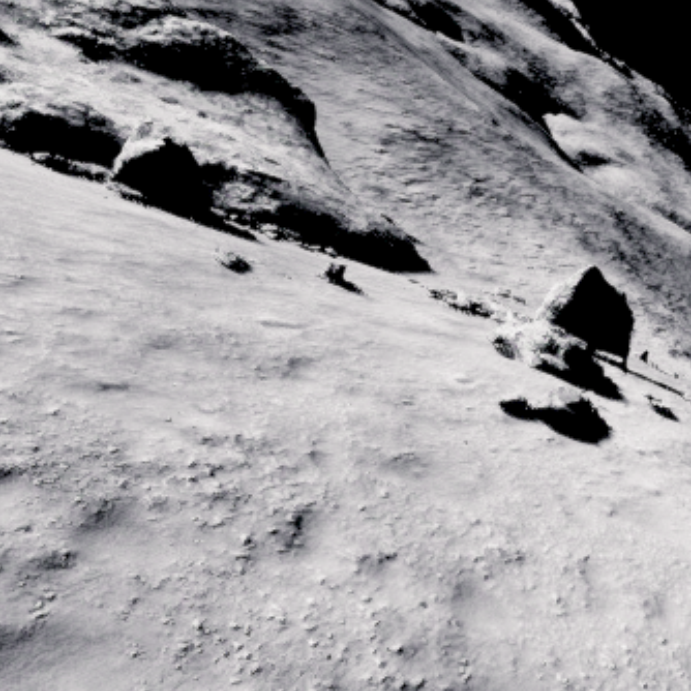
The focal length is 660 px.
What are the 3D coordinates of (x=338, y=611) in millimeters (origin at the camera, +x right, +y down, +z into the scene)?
(-69, 2855, 6803)

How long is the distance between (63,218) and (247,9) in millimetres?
63908

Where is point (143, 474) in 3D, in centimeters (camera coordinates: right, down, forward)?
(-222, 150, 766)

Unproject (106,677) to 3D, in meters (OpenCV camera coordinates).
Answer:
(-1.94, 2.74, 5.37)

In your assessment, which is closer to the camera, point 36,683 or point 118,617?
point 36,683

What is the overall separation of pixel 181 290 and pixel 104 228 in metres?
3.07

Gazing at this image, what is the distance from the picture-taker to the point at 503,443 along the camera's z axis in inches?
452

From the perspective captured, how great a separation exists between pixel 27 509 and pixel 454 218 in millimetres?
47406

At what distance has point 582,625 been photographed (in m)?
7.76

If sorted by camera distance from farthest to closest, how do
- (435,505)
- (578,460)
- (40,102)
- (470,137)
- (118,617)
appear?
(470,137)
(40,102)
(578,460)
(435,505)
(118,617)

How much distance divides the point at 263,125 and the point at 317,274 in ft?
77.7

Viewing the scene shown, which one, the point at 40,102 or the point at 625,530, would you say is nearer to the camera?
the point at 625,530

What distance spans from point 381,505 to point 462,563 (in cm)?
133

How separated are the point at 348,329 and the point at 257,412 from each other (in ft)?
14.9

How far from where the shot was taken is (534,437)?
39.4ft

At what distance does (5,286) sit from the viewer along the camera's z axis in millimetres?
10482

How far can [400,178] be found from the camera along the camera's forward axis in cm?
5474

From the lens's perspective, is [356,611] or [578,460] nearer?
[356,611]

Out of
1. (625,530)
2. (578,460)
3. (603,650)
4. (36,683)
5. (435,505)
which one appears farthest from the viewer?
(578,460)

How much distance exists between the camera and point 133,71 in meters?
37.3

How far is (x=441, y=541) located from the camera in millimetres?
8425

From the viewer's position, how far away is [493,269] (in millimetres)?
41699

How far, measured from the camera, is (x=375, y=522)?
8.31 metres
